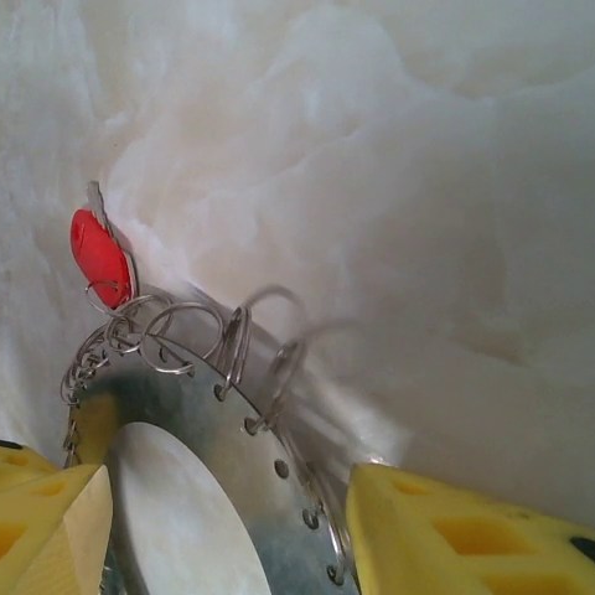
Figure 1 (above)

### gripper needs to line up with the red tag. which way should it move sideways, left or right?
Left.

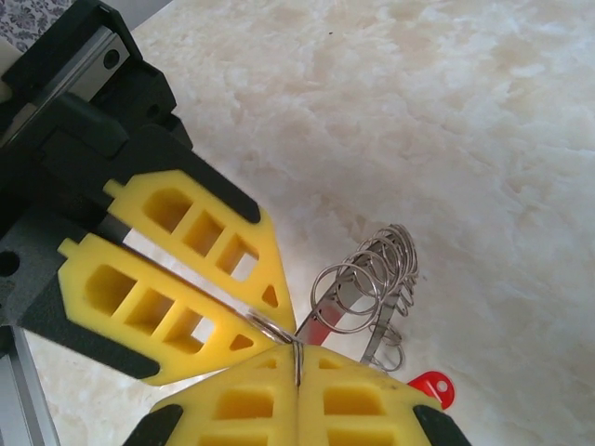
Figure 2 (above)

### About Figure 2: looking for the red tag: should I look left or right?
Right.

